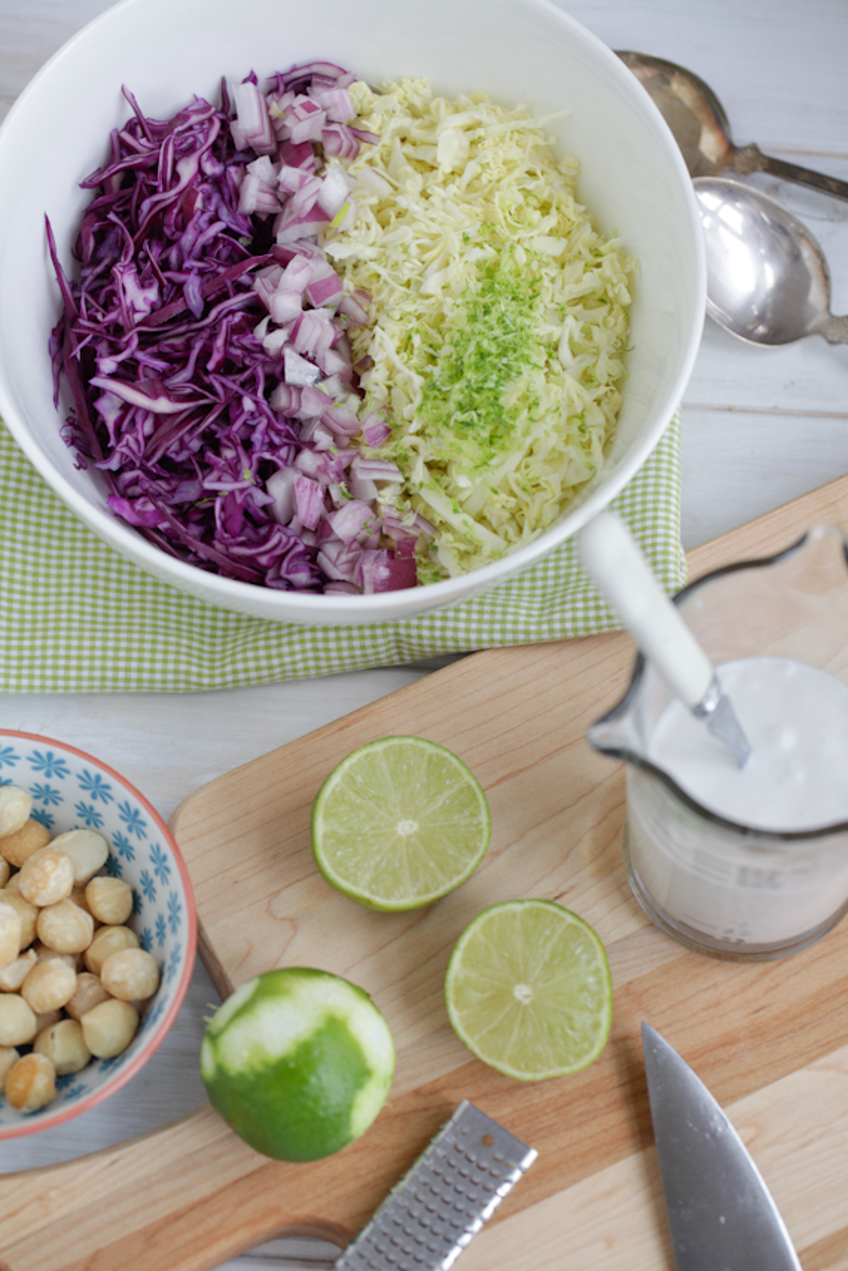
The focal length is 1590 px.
In camera coordinates, the point at 171,232 has a depth of 51.2 cm.
As far as I can tell, the spoon in pitcher @ 658,628 is 38.6 cm from the camera.
The scene depth at the lime half cut side @ 530,990 is 46.9 cm.
When the coleslaw mixture @ 338,330 and the zested lime @ 298,1063 are compared by camera distance, the farther is the coleslaw mixture.
